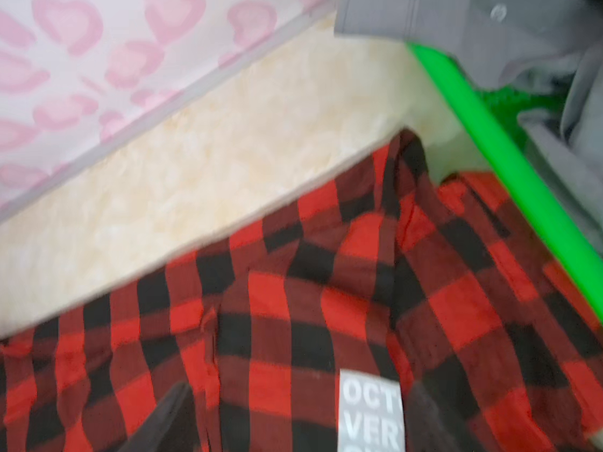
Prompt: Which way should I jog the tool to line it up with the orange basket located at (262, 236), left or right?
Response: I can't tell, because I don't see any orange basket.

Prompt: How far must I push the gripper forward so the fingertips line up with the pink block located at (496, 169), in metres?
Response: I can't find the pink block in this picture.

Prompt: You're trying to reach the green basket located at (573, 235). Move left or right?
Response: Right for the green basket located at (573, 235).

